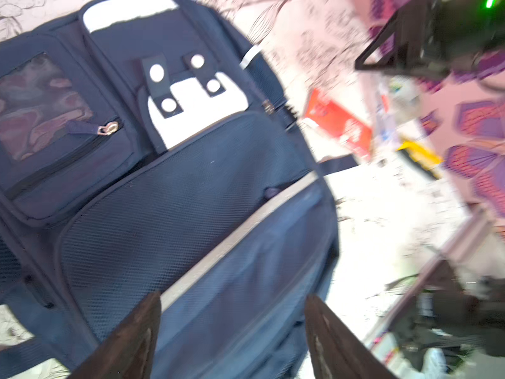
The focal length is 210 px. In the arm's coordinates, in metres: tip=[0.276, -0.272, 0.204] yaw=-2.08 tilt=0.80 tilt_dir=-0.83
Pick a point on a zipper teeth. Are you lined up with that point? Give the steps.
Zipper teeth: pixel (36, 178)
Spot straight below the gripper: (194, 281)
Gap right in the image ≈ -0.142 m
Gap up in the image ≈ 0.084 m
Image right, in the arm's axes = (cos(yaw), sin(yaw)) = (cos(-2.08), sin(-2.08)) = (-0.487, -0.873)
Image up, in the arm's axes = (-sin(yaw), cos(yaw)) = (0.873, -0.487)
Move = gap right × image right + gap up × image up = -0.142 × (-0.487, -0.873) + 0.084 × (0.873, -0.487) = (0.142, 0.083) m
Target = tip + move = (0.276, -0.272) + (0.142, 0.083) = (0.418, -0.189) m
Length of the move = √(0.142² + 0.083²) = 0.164 m
Lined up (within 0.02 m)? 0.164 ≥ 0.02, so no
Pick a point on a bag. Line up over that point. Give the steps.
Bag: pixel (133, 178)
Spot straight below the gripper: (194, 281)
Gap right in the image ≈ -0.059 m
Gap up in the image ≈ 0.086 m
Image right, in the arm's axes = (cos(yaw), sin(yaw)) = (cos(-2.08), sin(-2.08)) = (-0.487, -0.873)
Image up, in the arm's axes = (-sin(yaw), cos(yaw)) = (0.873, -0.487)
Move = gap right × image right + gap up × image up = -0.059 × (-0.487, -0.873) + 0.086 × (0.873, -0.487) = (0.104, 0.010) m
Target = tip + move = (0.276, -0.272) + (0.104, 0.010) = (0.380, -0.262) m
Length of the move = √(0.104² + 0.010²) = 0.104 m
Lined up before moving (within 0.02 m)? 0.104 ≥ 0.02, so no
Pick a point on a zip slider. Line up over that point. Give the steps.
Zip slider: pixel (76, 127)
Spot straight below the gripper: (194, 281)
Gap right in the image ≈ -0.117 m
Gap up in the image ≈ 0.133 m
Image right, in the arm's axes = (cos(yaw), sin(yaw)) = (cos(-2.08), sin(-2.08)) = (-0.487, -0.873)
Image up, in the arm's axes = (-sin(yaw), cos(yaw)) = (0.873, -0.487)
Move = gap right × image right + gap up × image up = -0.117 × (-0.487, -0.873) + 0.133 × (0.873, -0.487) = (0.173, 0.037) m
Target = tip + move = (0.276, -0.272) + (0.173, 0.037) = (0.449, -0.235) m
Length of the move = √(0.173² + 0.037²) = 0.177 m
Lined up before moving (within 0.02 m)? 0.177 ≥ 0.02, so no
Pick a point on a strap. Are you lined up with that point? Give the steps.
Strap: pixel (4, 363)
Spot straight below the gripper: (194, 281)
Gap right in the image ≈ -0.161 m
Gap up in the image ≈ -0.070 m
Image right, in the arm's axes = (cos(yaw), sin(yaw)) = (cos(-2.08), sin(-2.08)) = (-0.487, -0.873)
Image up, in the arm's axes = (-sin(yaw), cos(yaw)) = (0.873, -0.487)
Move = gap right × image right + gap up × image up = -0.161 × (-0.487, -0.873) + (-0.070) × (0.873, -0.487) = (0.017, 0.175) m
Target = tip + move = (0.276, -0.272) + (0.017, 0.175) = (0.293, -0.097) m
Length of the move = √(0.017² + 0.175²) = 0.176 m
Lined up (within 0.02 m)? 0.176 ≥ 0.02, so no
